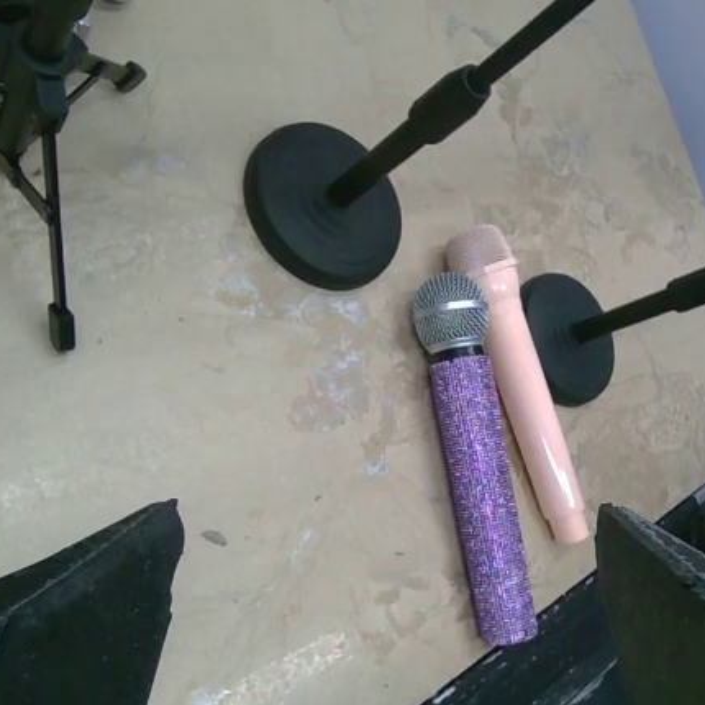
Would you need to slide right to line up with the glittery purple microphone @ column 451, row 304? Yes
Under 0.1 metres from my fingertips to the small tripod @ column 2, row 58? No
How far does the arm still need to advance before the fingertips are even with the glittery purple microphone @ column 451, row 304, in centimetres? Still 26.5 centimetres.
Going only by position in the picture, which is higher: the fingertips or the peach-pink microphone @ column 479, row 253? In the picture, the peach-pink microphone @ column 479, row 253 appears higher than the fingertips.
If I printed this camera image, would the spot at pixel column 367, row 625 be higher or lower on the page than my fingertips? In the camera image, the spot at pixel column 367, row 625 appears lower than the fingertips.
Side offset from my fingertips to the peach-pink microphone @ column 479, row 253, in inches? Close to 1.8 inches right.
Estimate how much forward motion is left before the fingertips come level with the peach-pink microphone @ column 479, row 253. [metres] Close to 0.324 metres.
